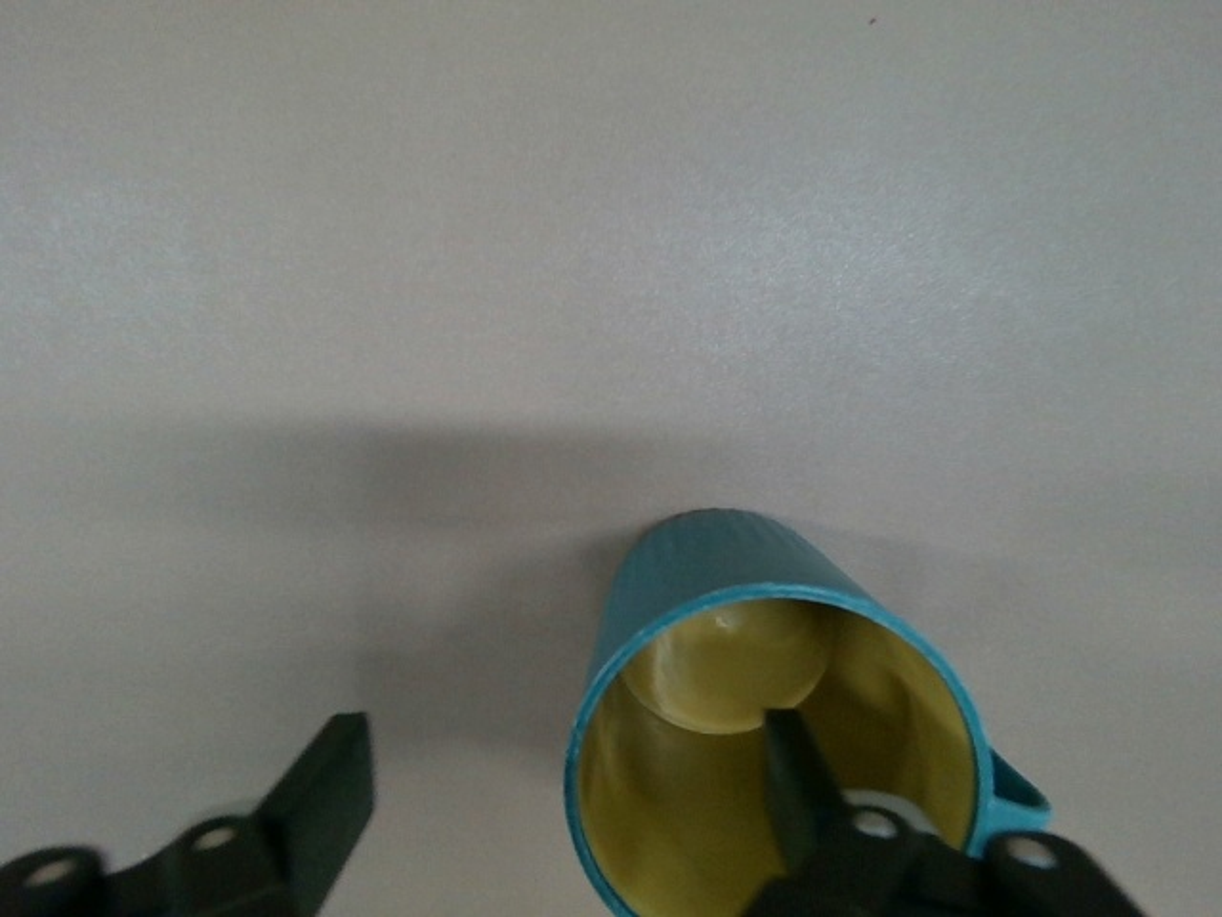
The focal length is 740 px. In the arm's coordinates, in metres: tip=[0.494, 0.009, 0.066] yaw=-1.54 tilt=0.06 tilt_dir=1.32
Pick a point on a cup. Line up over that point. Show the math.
Cup: pixel (709, 572)
Where the gripper would land: (567, 730)
Offset right in the image ≈ 0.032 m
Offset up in the image ≈ 0.034 m
Image right, in the arm's axes = (cos(yaw), sin(yaw)) = (cos(-1.54), sin(-1.54)) = (0.031, -1.000)
Image up, in the arm's axes = (-sin(yaw), cos(yaw)) = (1.000, 0.031)
Move = offset right × image right + offset up × image up = 0.032 × (0.031, -1.000) + 0.034 × (1.000, 0.031) = (0.035, -0.031) m
New position = tip + move = (0.494, 0.009) + (0.035, -0.031) = (0.529, -0.022) m
Length of the move = √(0.035² + (-0.031)²) = 0.047 m
Lined up before moving (within 0.02 m)? 0.047 ≥ 0.02, so no
